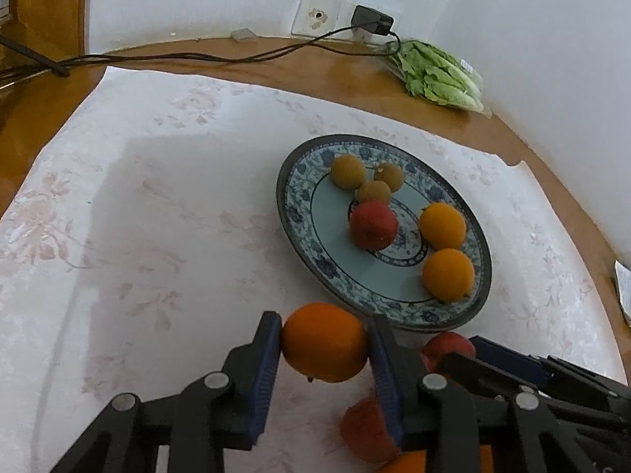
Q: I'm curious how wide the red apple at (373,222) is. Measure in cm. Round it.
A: 3cm
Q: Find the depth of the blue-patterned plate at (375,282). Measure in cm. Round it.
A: 19cm
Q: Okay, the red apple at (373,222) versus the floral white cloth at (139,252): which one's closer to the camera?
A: The floral white cloth
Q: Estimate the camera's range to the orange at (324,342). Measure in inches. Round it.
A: 4in
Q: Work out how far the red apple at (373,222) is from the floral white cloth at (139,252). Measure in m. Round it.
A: 0.14m
